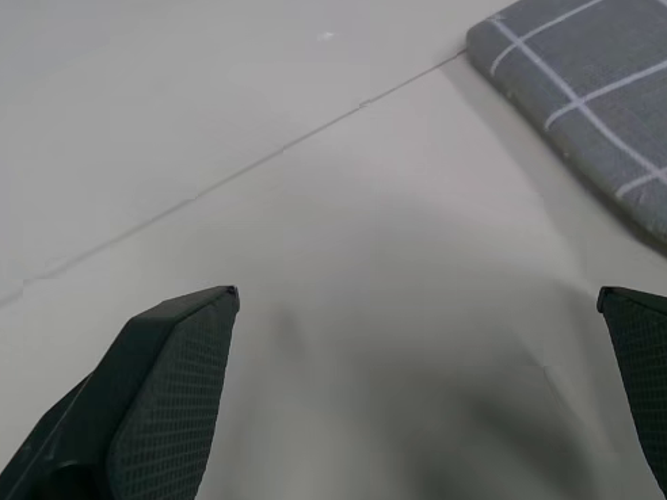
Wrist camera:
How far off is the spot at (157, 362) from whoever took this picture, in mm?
The camera is 70 millimetres from the spot at (157, 362).

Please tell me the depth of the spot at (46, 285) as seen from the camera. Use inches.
The camera is 7 inches from the spot at (46, 285).

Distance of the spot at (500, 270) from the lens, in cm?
Close to 13 centimetres.

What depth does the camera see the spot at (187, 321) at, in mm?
Estimated at 80 millimetres.

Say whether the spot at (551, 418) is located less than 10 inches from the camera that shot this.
yes

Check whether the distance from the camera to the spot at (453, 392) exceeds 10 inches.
no

